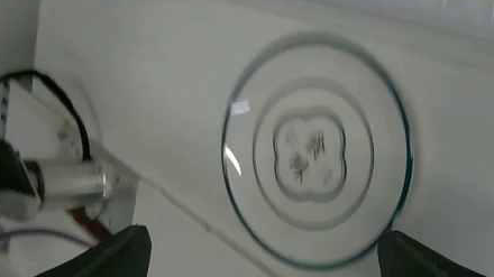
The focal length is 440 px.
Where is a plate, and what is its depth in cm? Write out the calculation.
Location: (318, 155)
Endpoints: (317, 34), (317, 268)
Size in the image = 268 - 34 = 234 px
True size ≈ 18.6 cm
Depth = focal length · true size / size in the image = 440 · 18.6 / 234 = 35.0 cm
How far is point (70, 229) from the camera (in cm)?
63.9
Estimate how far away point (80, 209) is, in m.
0.61
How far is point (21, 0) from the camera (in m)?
0.74
